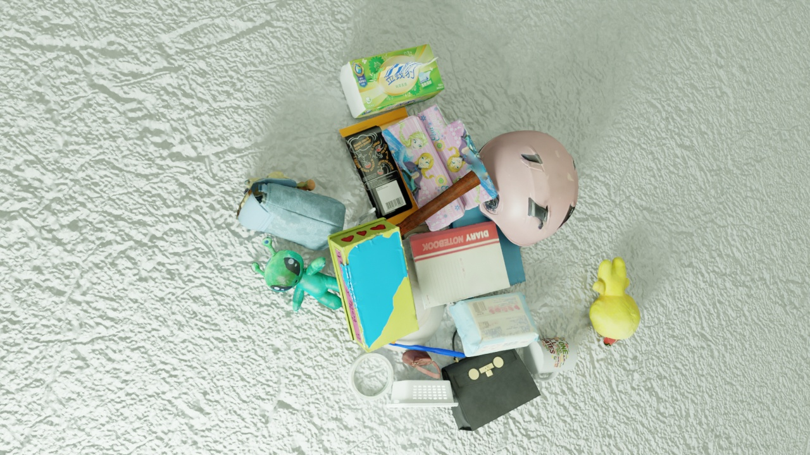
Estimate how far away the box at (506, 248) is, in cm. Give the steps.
Opposite edges: (459, 218), (525, 281)
Real span ≈ 19.9 cm
Span in pixels = √((525 − 459)² + (281 − 218)²) = 91 px
Focal length ≈ 580 px
Distance from the camera = focal length × real span / span in pixels = 580 × 19.9 / 91 = 126.8 cm
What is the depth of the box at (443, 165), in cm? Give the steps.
Opposite edges: (406, 117), (457, 219)
Real span ≈ 23.2 cm
Span in pixels = √((457 − 406)² + (219 − 117)²) = 114 px
Distance from the camera = focal length × real span / span in pixels = 580 × 23.2 / 114 = 118.0 cm
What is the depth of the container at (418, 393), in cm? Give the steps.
Opposite edges: (387, 404), (457, 404)
Real span ≈ 14.0 cm
Span in pixels = 457 − 387 = 70 px
Distance from the camera = focal length × real span / span in pixels = 580 × 14.0 / 70 = 116.0 cm
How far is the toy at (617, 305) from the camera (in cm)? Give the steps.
Opposite edges: (602, 261), (625, 339)
Real span ≈ 19.1 cm
Span in pixels = √((625 − 602)² + (339 − 261)²) = 81 px
Distance from the camera = focal length × real span / span in pixels = 580 × 19.1 / 81 = 136.8 cm
